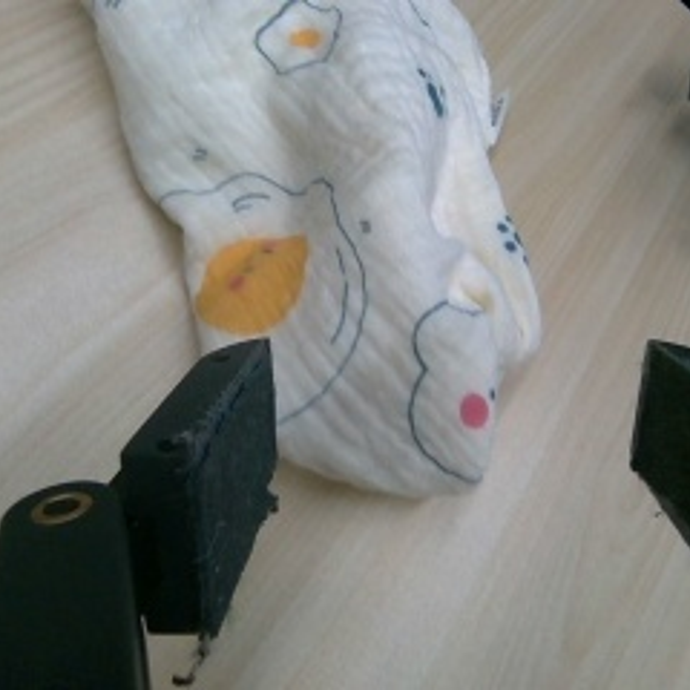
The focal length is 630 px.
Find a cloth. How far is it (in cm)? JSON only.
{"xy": [355, 217], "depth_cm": 15.0}
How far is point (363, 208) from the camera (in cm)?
15.0
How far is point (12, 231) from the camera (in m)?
0.162
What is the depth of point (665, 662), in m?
0.195
